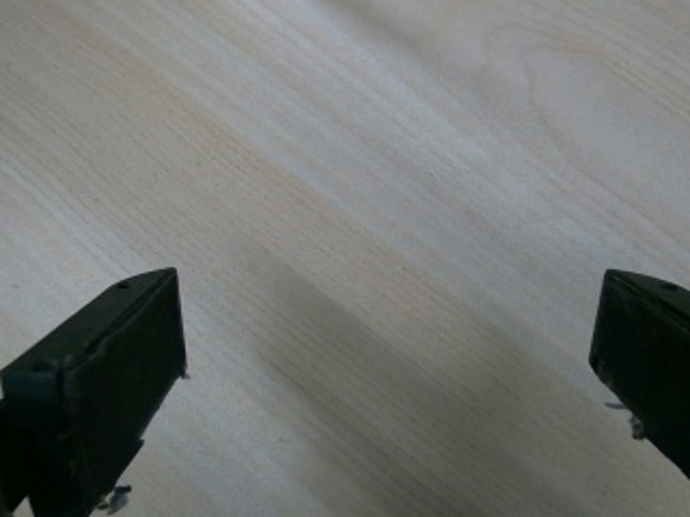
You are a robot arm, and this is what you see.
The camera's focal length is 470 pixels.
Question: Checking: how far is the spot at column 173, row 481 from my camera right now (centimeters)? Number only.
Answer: 12.1

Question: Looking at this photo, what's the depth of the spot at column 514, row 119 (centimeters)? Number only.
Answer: 13.1

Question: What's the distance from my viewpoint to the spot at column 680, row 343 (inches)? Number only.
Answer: 2.8

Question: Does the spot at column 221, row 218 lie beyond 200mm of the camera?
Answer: no

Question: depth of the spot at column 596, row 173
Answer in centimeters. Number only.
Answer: 12.7

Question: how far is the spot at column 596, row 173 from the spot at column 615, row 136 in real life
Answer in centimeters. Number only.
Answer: 1.2

